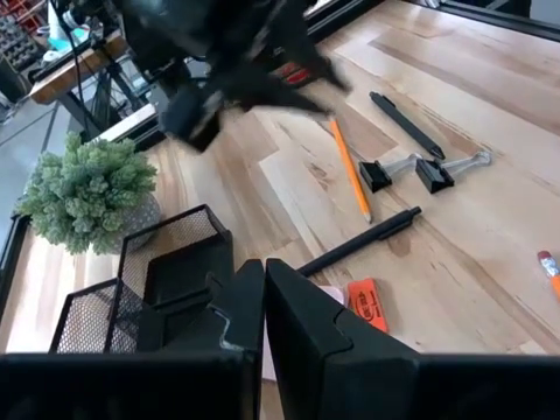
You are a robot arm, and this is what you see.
[request] In which direction, right or left, would the binder clip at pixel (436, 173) travel across the frame if it were taken away from the middle?
[reply] right
[request] If the robot turns its camera a little to the left, does the binder clip move toward the middle of the view?
[reply] no
